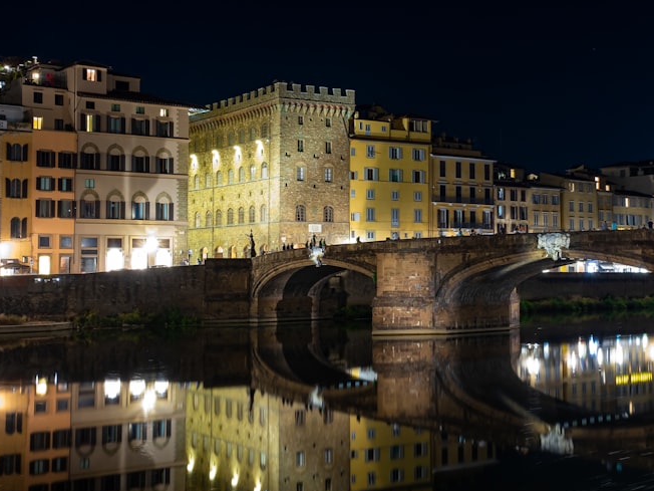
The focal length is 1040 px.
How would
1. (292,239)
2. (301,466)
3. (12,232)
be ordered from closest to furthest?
(301,466) < (12,232) < (292,239)

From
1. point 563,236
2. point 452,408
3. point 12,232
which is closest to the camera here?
point 452,408

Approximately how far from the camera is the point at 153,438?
24128 mm

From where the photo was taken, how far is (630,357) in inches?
1581

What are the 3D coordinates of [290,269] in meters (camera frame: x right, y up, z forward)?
(-2.00, -1.32, 56.90)

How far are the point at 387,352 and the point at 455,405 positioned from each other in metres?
14.0

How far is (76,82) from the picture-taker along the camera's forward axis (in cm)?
6440

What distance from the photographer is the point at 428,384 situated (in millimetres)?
32760

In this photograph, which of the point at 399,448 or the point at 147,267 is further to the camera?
the point at 147,267

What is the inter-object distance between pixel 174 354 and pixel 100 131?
2544cm

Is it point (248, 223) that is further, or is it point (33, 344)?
point (248, 223)

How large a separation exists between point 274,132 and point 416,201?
12443mm

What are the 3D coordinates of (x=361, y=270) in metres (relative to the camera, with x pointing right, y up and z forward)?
(1.73, -1.25, 51.90)

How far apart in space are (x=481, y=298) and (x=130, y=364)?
1925cm

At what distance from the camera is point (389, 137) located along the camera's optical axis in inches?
3070

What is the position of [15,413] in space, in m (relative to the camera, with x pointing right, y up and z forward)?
(-8.14, -4.39, 27.54)

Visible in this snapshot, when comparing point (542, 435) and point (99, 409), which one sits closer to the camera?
point (542, 435)

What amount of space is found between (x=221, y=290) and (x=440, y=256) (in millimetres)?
15865

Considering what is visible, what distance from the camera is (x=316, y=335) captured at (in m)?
52.7

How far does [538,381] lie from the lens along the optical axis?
33.4 meters

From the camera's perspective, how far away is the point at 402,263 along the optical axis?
4878 cm

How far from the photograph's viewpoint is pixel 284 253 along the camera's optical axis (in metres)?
56.6

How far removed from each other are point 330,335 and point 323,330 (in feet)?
10.8
